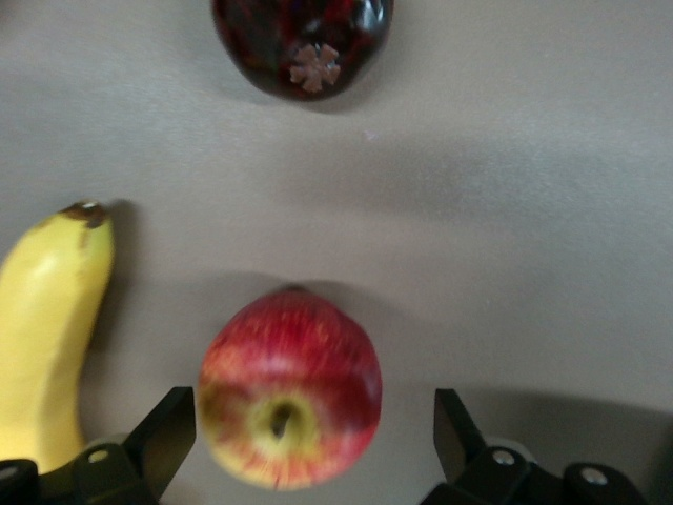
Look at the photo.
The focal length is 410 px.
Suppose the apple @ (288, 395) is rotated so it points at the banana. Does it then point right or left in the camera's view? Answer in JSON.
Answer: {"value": "left"}
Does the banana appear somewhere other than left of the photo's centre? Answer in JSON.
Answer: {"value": "no"}
